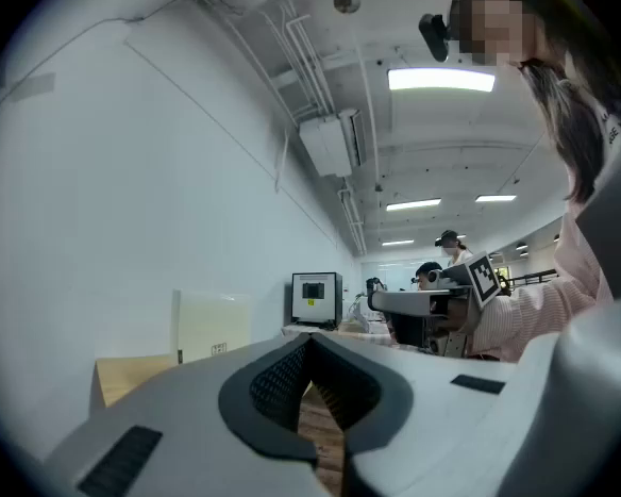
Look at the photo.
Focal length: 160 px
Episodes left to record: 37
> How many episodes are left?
37 episodes
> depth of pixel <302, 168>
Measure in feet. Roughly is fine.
From the lens, pixel <302, 168> is about 7 feet away.
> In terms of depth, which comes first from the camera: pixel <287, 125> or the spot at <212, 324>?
Comparing pixel <287, 125> with the spot at <212, 324>, the nearer to the camera is the spot at <212, 324>.
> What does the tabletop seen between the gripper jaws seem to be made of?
Wood, by the look of it.
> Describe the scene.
This is a fisheye view from a gripper in a bright indoor room with a white wall, exposed ceiling pipes and long ceiling lights. A person with long hair and a striped pink sleeve is close by on the right, and more people are further back. A boxy device with a dark front panel and flat pale and tan items are near the wall.
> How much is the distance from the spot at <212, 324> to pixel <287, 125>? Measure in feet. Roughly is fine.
The distance from the spot at <212, 324> to pixel <287, 125> is 7 feet.
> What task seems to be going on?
Possibly hand-held gripper data collection; unclear.
